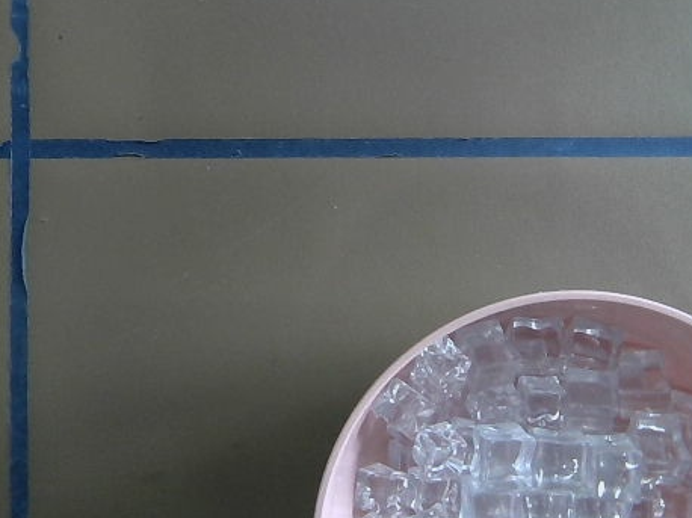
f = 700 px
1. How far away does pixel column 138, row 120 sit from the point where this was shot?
0.362 metres
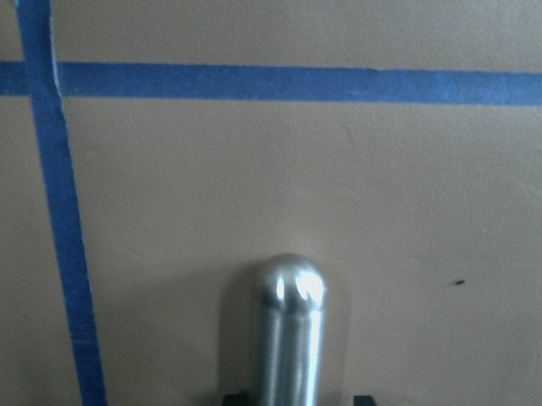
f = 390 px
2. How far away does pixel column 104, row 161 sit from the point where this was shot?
0.124 metres
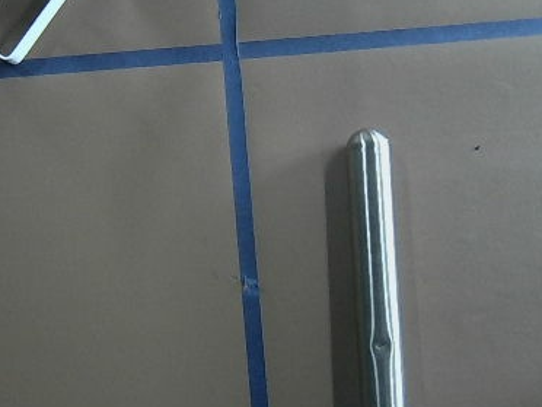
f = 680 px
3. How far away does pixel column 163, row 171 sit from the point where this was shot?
0.384 metres
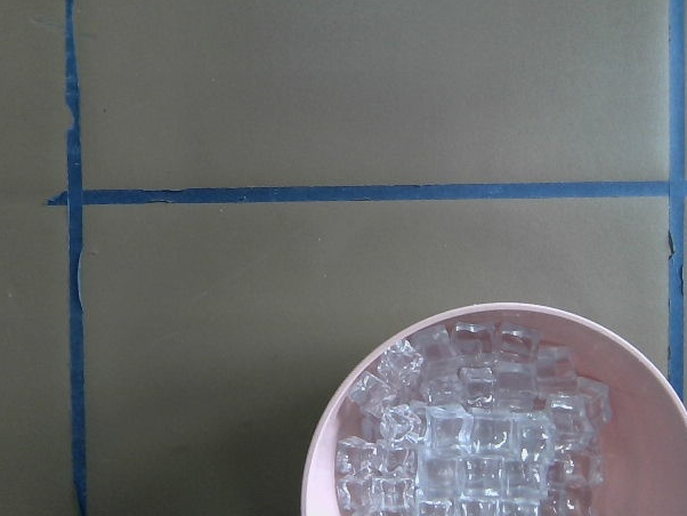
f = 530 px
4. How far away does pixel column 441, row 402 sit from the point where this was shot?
0.306 metres
